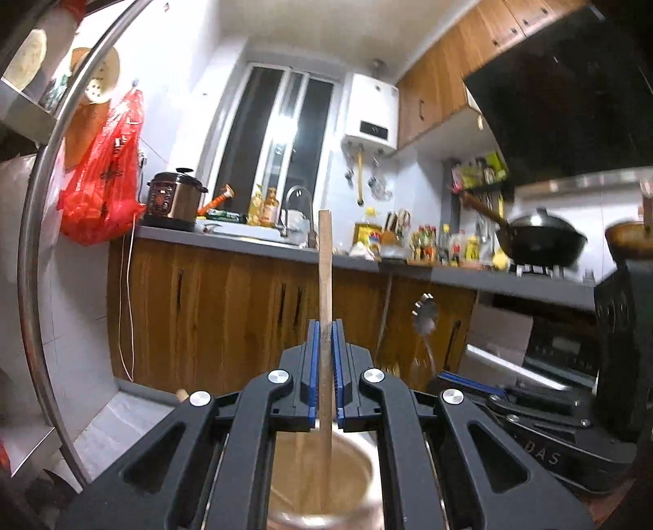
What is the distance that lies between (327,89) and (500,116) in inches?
55.22

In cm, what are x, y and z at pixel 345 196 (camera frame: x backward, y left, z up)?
(-155.9, -13.9, 45.5)

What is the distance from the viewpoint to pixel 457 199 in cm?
135.1

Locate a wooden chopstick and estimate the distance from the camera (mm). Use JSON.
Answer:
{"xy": [325, 261], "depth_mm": 135}

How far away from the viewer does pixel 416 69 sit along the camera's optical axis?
1215 millimetres

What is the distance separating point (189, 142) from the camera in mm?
1193

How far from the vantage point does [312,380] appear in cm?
7.9

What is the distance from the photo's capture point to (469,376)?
0.52m

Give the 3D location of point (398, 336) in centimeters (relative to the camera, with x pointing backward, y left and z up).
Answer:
(-90.5, -28.6, -26.1)

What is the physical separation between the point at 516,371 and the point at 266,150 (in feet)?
5.81

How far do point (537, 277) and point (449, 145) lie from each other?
1159 mm

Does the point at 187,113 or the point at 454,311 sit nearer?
the point at 454,311

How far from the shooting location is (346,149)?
1.52m

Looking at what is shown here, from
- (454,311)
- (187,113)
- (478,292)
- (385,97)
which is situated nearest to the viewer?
(478,292)

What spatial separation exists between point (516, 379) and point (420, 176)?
4.300ft

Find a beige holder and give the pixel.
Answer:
(350, 480)

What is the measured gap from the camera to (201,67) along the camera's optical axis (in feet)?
3.63

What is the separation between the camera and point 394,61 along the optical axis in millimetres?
1398

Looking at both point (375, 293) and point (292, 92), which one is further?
point (292, 92)
